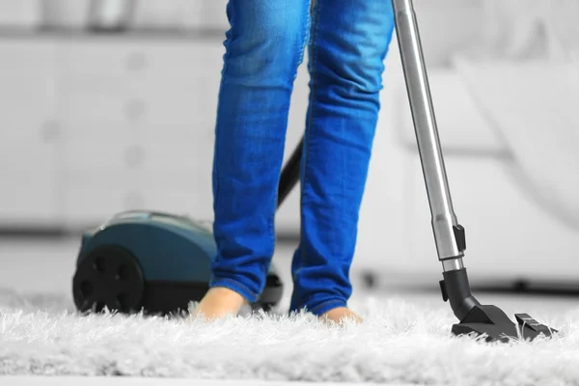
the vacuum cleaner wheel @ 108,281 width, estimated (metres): 0.13
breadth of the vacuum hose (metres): 0.03
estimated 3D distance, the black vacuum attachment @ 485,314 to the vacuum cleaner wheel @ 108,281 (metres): 0.78
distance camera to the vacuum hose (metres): 2.43
